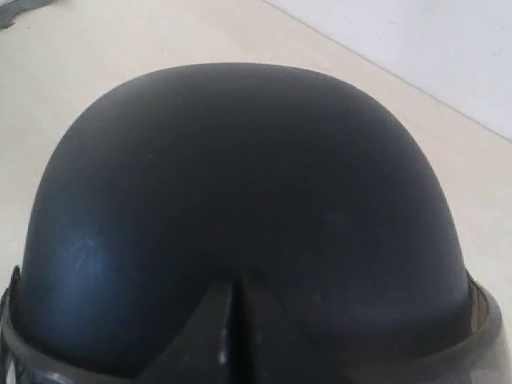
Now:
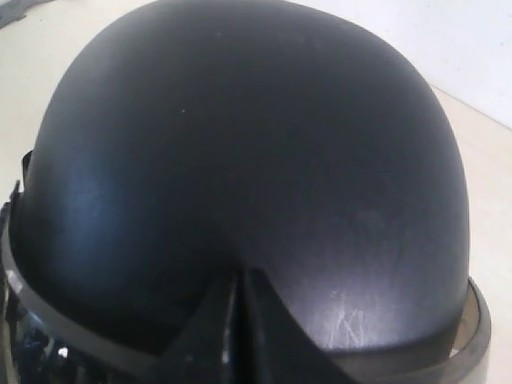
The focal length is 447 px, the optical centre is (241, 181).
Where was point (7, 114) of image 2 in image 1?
out of view
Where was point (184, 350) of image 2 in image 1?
on the gripper
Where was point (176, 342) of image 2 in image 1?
on the gripper
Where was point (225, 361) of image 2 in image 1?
on the gripper
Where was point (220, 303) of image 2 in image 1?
on the gripper
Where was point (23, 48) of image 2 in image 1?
[12, 57]
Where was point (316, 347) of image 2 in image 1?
on the gripper
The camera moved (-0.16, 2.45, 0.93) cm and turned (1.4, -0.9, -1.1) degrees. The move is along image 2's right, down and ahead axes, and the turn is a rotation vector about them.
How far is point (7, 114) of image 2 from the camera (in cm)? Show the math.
Same point in image 1: out of view, so can't triangulate
Estimated depth ~ 63.6 cm
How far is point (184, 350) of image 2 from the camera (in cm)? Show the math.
Same point in image 1: it moves with the camera, so can't triangulate
Estimated depth ~ 7.8 cm
